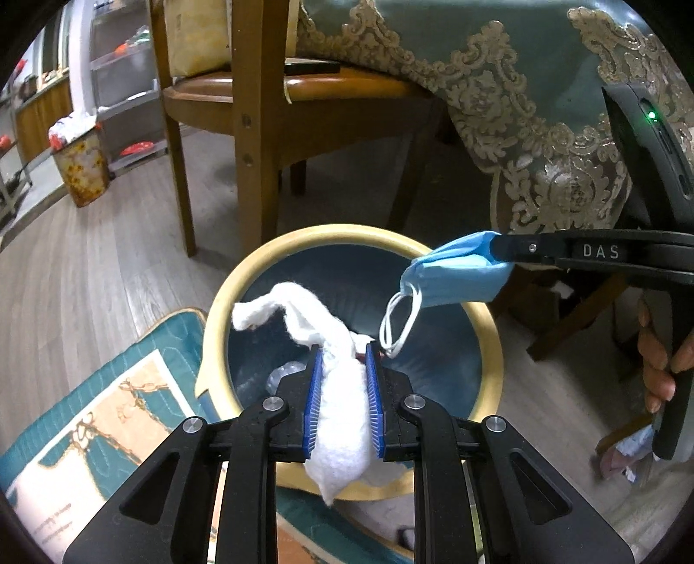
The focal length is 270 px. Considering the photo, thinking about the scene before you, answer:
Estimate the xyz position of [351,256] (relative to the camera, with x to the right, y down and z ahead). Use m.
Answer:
(0.003, -0.034, 0.299)

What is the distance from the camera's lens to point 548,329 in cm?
52.5

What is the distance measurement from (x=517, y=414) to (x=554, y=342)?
18.1 cm

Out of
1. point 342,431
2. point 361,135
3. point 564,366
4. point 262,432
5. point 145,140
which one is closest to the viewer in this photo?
point 262,432

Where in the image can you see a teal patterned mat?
[108, 416]

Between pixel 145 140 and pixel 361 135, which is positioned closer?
pixel 361 135

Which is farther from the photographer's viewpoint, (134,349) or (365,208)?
(365,208)

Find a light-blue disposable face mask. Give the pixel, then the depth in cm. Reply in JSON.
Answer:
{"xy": [459, 277], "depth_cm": 16.4}

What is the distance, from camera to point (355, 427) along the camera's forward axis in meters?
0.10

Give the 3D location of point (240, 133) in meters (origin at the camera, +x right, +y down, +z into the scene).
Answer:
(-0.096, -0.136, 0.196)

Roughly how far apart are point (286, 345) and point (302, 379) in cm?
25.7

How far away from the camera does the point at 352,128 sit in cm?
25.7

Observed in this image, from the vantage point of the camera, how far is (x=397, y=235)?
0.29 m

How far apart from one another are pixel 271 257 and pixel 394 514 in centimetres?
41.7

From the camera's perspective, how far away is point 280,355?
1.075 feet

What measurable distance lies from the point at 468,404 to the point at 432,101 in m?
0.37

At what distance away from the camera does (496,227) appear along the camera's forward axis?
28.7 centimetres

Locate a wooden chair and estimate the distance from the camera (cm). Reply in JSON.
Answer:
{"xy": [256, 129], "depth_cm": 18.4}

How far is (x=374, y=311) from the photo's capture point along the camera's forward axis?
37.2 cm

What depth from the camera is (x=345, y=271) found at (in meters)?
0.32
